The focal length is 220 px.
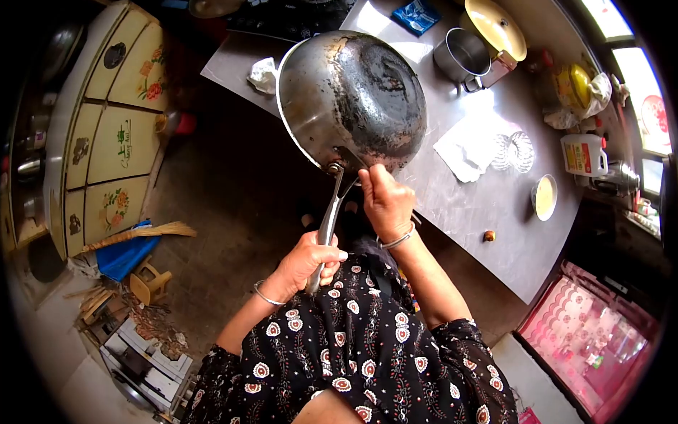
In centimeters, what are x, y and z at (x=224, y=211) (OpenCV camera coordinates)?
(-70.8, -0.3, 124.2)

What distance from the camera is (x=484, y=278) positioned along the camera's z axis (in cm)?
146.5

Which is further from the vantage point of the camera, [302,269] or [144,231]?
[144,231]

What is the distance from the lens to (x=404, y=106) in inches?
12.50

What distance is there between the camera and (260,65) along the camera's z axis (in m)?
0.42

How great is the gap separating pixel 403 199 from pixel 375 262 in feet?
0.48

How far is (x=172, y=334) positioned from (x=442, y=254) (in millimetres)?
2674

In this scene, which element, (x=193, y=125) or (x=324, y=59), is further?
(x=193, y=125)

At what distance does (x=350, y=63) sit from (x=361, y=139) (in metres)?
0.11

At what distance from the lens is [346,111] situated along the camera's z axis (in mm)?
273

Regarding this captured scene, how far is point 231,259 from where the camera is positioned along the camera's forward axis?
132.4 cm

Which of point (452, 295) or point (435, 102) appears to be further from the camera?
point (435, 102)

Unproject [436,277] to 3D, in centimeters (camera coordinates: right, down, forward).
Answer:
(15.4, 10.3, 31.6)

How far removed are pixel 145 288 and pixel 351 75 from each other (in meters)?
1.85

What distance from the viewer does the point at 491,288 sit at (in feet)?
4.89

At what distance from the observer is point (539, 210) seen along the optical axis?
534mm

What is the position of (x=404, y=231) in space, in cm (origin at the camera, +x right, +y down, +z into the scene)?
(9.8, 2.9, 32.0)

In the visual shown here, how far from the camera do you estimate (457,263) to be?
1.41 meters

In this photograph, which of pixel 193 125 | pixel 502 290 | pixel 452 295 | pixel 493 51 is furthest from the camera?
pixel 502 290

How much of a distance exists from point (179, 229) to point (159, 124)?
2.302 ft

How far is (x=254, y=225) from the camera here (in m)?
1.27

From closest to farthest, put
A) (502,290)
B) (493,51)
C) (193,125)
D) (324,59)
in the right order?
(324,59)
(493,51)
(193,125)
(502,290)

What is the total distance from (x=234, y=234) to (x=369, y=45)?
1288 millimetres
